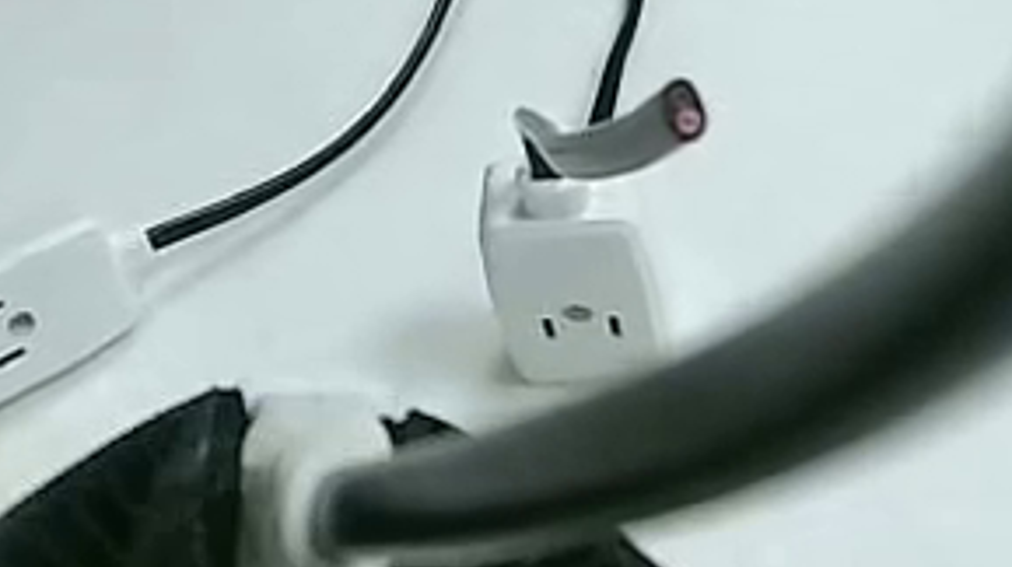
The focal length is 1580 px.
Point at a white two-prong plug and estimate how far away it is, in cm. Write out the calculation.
Position in the image: (562, 257)
Edge pixels: (492, 287), (642, 249)
Apparent size = √((642 − 492)² + (287 − 249)²) = 155 px
Physical size ≈ 2.8 cm
Depth = focal length × physical size ÷ apparent size = 1580 × 2.8 ÷ 155 = 28.5 cm
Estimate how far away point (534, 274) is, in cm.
27.3
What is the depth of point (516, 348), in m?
0.290
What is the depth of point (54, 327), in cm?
32.4
